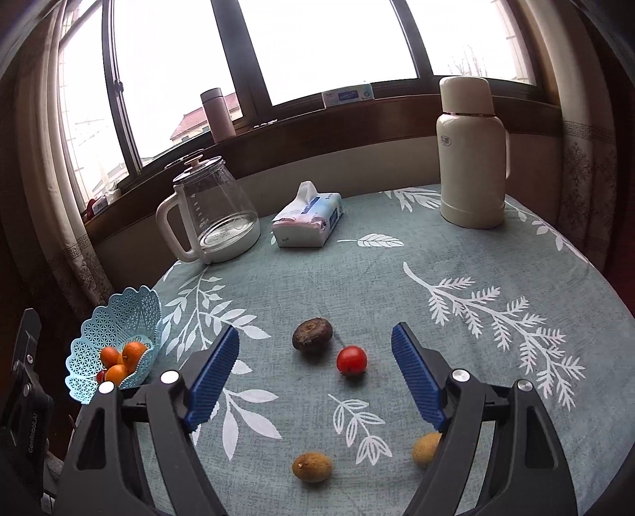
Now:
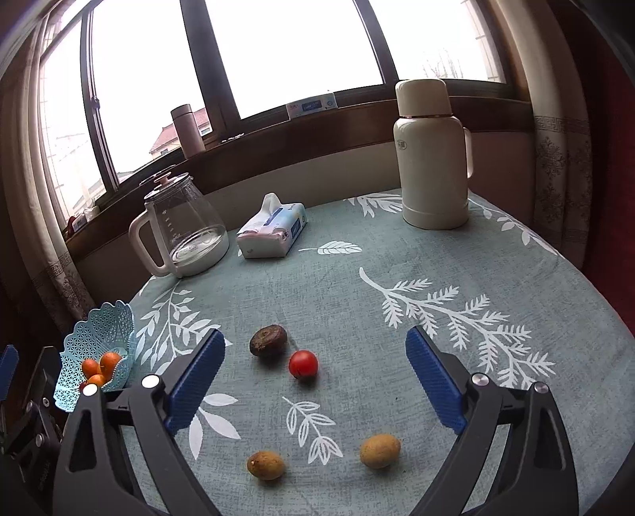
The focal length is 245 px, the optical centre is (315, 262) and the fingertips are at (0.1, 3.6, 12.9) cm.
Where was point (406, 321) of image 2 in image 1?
[453, 319]
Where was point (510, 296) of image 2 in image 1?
[546, 299]
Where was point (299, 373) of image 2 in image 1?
[349, 369]
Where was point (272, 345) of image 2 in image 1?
[318, 339]
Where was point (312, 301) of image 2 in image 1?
[356, 294]
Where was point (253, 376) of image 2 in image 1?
[295, 371]
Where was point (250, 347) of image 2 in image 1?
[292, 341]
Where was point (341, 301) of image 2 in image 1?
[386, 295]
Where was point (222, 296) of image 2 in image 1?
[257, 285]
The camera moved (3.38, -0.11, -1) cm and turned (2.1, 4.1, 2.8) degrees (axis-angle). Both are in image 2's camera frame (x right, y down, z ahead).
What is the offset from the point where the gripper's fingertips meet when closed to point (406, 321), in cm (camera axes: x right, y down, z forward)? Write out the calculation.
Same point in image 1: (453, 319)
Lens distortion: too large to triangulate
Depth by eye: about 23.2 cm
Right of the camera: about 9.3 cm
Down from the camera: about 6.1 cm
Offset = (right, down, depth) - fingertips = (9.3, 6.1, 23.2) - (0.1, 3.6, 12.9) = (9.2, 2.5, 10.3) cm
Between the fingers? no
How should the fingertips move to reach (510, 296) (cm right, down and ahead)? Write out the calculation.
Same point in image 1: (546, 299)
Lens distortion: too large to triangulate
Depth by eye: about 20.9 cm
Right of the camera: about 22.0 cm
Down from the camera: about 3.8 cm
Offset = (right, down, depth) - fingertips = (22.0, 3.8, 20.9) - (0.1, 3.6, 12.9) = (21.9, 0.2, 8.0) cm
Between the fingers? no
